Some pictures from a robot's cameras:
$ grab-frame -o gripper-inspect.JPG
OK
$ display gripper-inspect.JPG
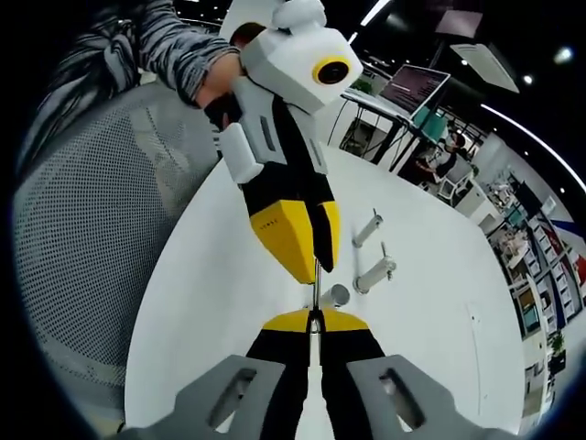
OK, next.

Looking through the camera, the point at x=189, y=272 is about 17.9 centimeters away.
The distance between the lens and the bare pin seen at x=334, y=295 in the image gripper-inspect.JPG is 15.3 centimeters.
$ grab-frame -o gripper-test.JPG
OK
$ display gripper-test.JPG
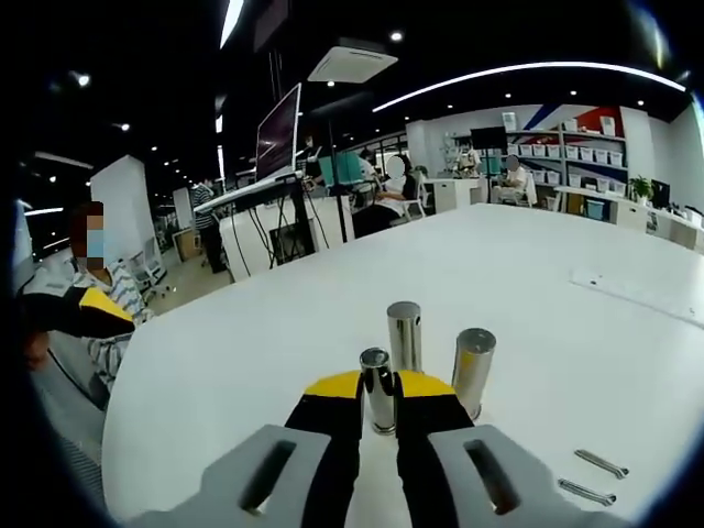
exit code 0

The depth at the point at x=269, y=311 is 28.2 centimeters.
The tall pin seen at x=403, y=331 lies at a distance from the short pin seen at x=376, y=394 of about 3.9 centimeters.
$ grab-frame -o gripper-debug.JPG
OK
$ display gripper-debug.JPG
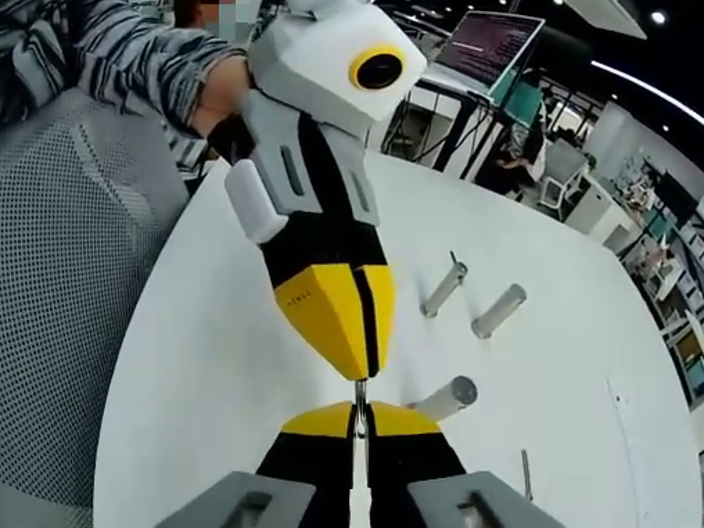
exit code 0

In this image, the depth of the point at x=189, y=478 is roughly 12.0 centimeters.
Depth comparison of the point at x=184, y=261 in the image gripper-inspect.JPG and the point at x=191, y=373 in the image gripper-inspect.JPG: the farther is the point at x=184, y=261 in the image gripper-inspect.JPG.
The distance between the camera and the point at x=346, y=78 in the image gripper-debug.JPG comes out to 11.4 centimeters.
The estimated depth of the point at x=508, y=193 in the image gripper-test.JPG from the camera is 318.3 centimeters.
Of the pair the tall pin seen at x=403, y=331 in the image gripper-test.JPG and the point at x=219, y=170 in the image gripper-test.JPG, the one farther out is the point at x=219, y=170 in the image gripper-test.JPG.
